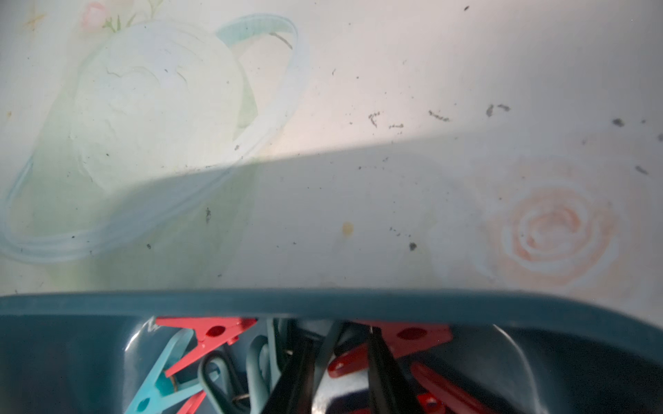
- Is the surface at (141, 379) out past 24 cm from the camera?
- nope
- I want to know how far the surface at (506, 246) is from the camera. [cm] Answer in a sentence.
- Relative to the camera, the surface at (506, 246) sits at a depth of 10.4 cm.
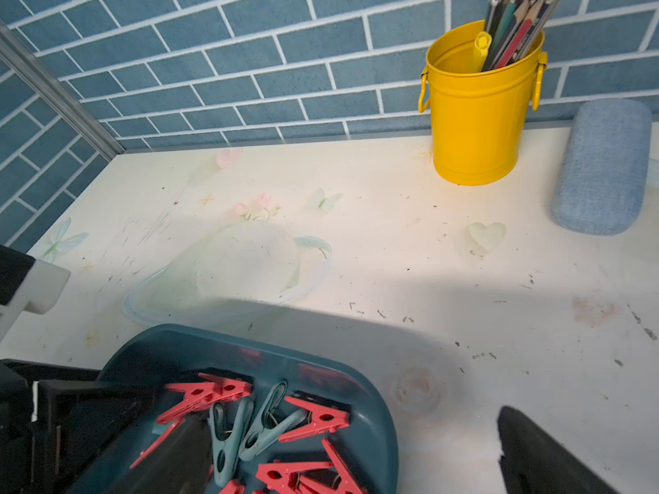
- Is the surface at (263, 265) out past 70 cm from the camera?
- nope
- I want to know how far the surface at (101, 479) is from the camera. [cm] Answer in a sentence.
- Relative to the camera, the surface at (101, 479) sits at a depth of 24.8 cm.
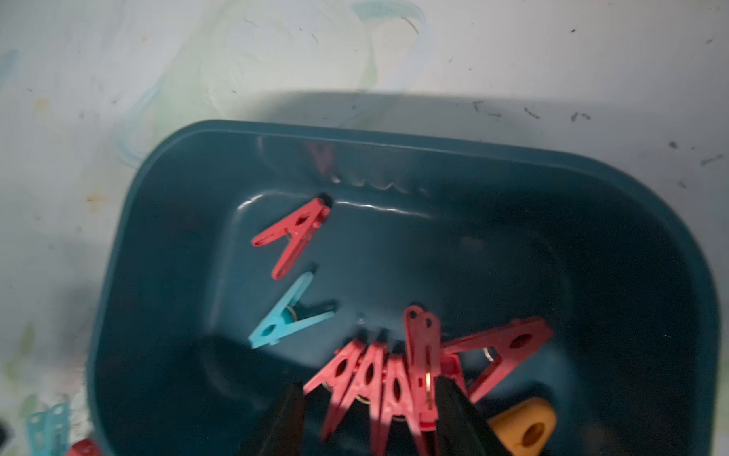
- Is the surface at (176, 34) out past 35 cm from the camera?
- nope
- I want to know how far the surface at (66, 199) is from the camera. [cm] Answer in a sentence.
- Relative to the camera, the surface at (66, 199) sits at a depth of 25.5 cm.
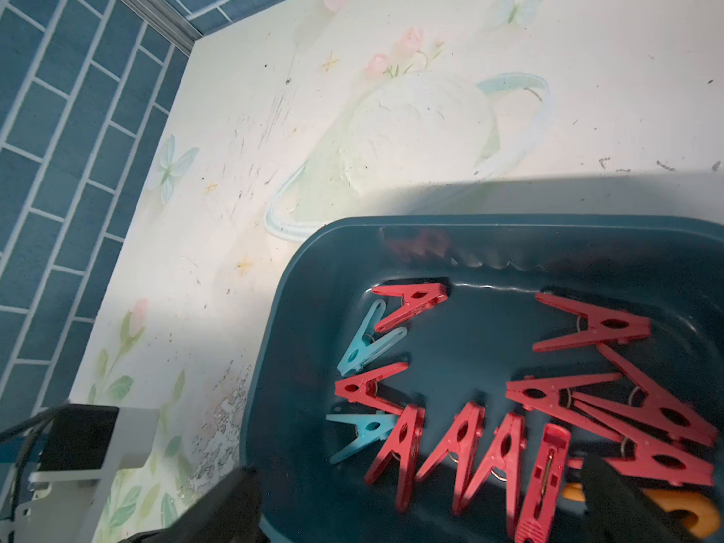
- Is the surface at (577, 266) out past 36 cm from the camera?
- nope
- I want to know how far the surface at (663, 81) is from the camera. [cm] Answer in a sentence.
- Relative to the camera, the surface at (663, 81) sits at a depth of 18.1 cm.
